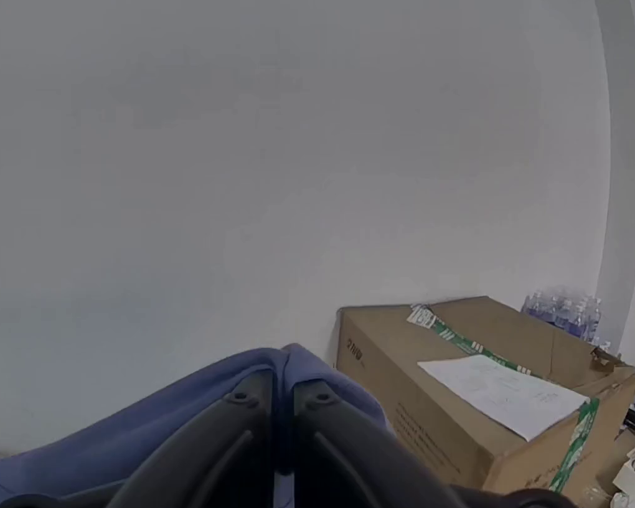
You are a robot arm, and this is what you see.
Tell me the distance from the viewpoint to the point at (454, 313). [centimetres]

96.4 centimetres.

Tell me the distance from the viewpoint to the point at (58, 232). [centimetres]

69.2 centimetres.

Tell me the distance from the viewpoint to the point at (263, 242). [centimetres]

84.7 centimetres.

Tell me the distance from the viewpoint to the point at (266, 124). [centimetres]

78.6 centimetres.

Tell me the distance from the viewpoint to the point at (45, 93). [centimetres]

60.9 centimetres.

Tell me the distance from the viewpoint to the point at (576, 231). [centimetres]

118.4 centimetres.

